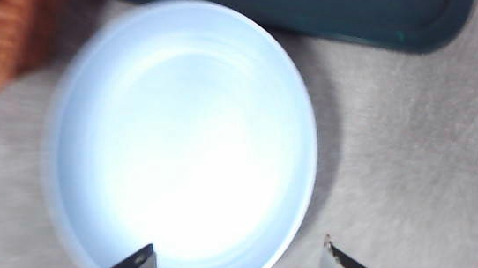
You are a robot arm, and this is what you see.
Input: Test item: indicate whether the blue plate at x=179, y=144 is located left or right of the gripper.
Output: left
Input: What's the along-axis gap between the gripper tips and the blue plate at x=179, y=144 (centimeters)? Just the number.
Output: 15.8
